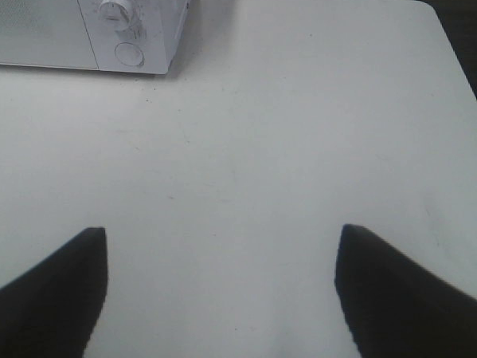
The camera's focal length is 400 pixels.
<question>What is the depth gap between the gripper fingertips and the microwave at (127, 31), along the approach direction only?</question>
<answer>400 mm.</answer>
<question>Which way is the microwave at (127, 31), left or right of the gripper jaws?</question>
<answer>Left.</answer>
